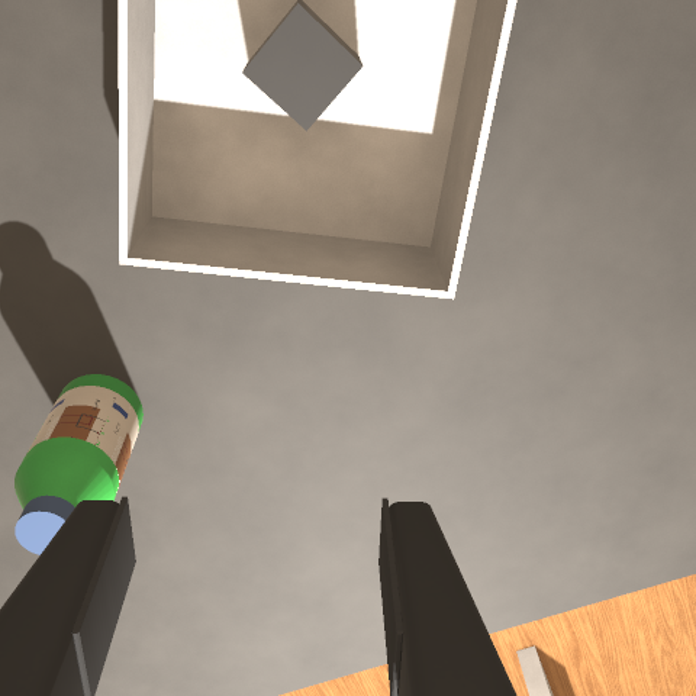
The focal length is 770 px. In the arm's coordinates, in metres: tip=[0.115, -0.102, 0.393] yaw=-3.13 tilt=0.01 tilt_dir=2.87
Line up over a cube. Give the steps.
Cube: pixel (303, 65)
Where the gripper would land: (295, 119)
Error right in the image ~ 0.004 m
Error up in the image ~ 0.034 m
Image right, in the arm's axes = (cos(yaw), sin(yaw)) = (cos(-3.13), sin(-3.13)) = (-1.000, -0.012)
Image up, in the arm's axes = (-sin(yaw), cos(yaw)) = (0.012, -1.000)
Move = error right * image right + error up * image up = 0.004 * (-1.000, -0.012) + 0.034 * (0.012, -1.000) = (-0.004, -0.034) m
New position = tip + move = (0.115, -0.102) + (-0.004, -0.034) = (0.111, -0.136) m
Length of the move = sqrt((-0.004)**2 + (-0.034)**2) = 0.034 m
Lined up already (within 0.02 m)? 0.034 >= 0.02, so no
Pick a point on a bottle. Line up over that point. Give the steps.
Bottle: pixel (76, 456)
Where the gripper would land: (295, 119)
Error right in the image ~ -0.120 m
Error up in the image ~ -0.166 m
Image right, in the arm's axes = (cos(yaw), sin(yaw)) = (cos(-3.13), sin(-3.13)) = (-1.000, -0.012)
Image up, in the arm's axes = (-sin(yaw), cos(yaw)) = (0.012, -1.000)
Move = error right * image right + error up * image up = -0.120 * (-1.000, -0.012) + (-0.166) * (0.012, -1.000) = (0.118, 0.167) m
New position = tip + move = (0.115, -0.102) + (0.118, 0.167) = (0.233, 0.065) m
Length of the move = sqrt(0.118**2 + 0.167**2) = 0.204 m
Lined up already (within 0.02 m)? 0.204 >= 0.02, so no
